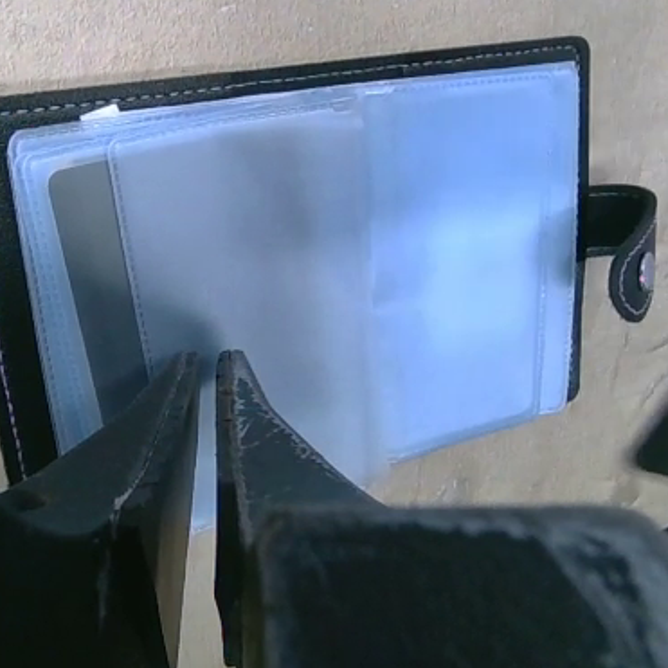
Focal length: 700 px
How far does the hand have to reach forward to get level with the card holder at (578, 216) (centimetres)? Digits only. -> 4.9
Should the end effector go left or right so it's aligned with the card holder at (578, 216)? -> right
